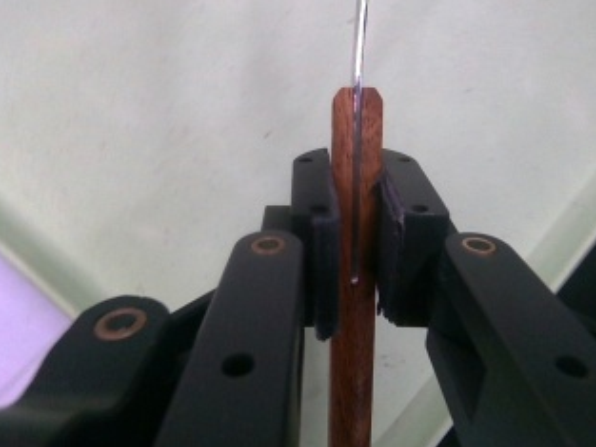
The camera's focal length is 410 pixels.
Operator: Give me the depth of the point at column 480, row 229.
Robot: 14.7 cm, roughly.
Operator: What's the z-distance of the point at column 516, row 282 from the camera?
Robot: I'd say 6.6 cm.
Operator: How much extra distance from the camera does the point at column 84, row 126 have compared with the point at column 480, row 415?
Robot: 7.0 cm more distance.
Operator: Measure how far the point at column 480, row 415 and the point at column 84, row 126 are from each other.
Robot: Roughly 13.1 cm.
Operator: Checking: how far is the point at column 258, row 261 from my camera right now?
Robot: Estimated at 7.4 cm.
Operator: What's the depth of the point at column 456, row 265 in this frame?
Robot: Its depth is about 7.1 cm.
